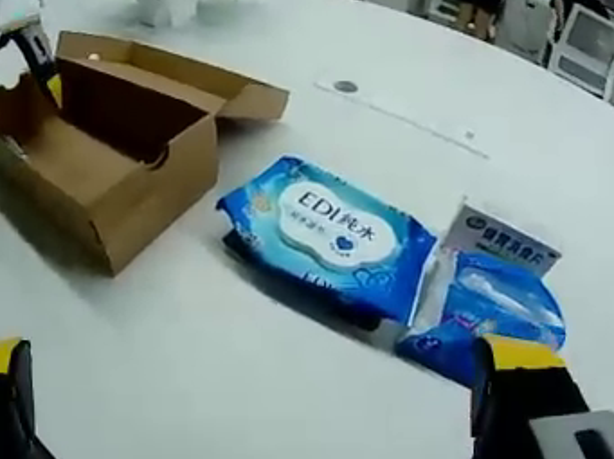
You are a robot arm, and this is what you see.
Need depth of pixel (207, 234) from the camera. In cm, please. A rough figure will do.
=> 35 cm
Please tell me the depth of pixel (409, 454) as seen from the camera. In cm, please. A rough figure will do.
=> 24 cm
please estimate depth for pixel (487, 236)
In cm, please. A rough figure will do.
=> 33 cm
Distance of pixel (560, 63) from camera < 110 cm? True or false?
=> false
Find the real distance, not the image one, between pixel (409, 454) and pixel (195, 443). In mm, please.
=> 153 mm
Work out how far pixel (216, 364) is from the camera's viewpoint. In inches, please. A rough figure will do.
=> 11 in
